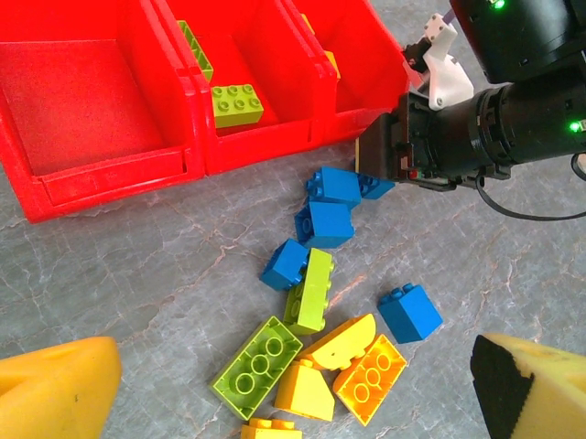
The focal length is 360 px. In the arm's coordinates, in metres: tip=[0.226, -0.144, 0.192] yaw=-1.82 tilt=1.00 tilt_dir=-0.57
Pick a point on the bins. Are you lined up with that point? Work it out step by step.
Bins: pixel (119, 174)
Where the gripper would land if lowered straight down: (178, 383)
Gap right in the picture ≈ -0.062 m
Gap up in the picture ≈ 0.126 m
Picture right, in the arm's axes = (cos(yaw), sin(yaw)) = (cos(-1.82), sin(-1.82)) = (-0.247, -0.969)
Picture up, in the arm's axes = (-sin(yaw), cos(yaw)) = (0.969, -0.247)
Move = gap right × picture right + gap up × picture up = -0.062 × (-0.247, -0.969) + 0.126 × (0.969, -0.247) = (0.137, 0.029) m
New position = tip + move = (0.226, -0.144) + (0.137, 0.029) = (0.363, -0.115) m
Length of the move = √(0.137² + 0.029²) = 0.140 m
Lined up (within 0.02 m)? 0.140 ≥ 0.02, so no
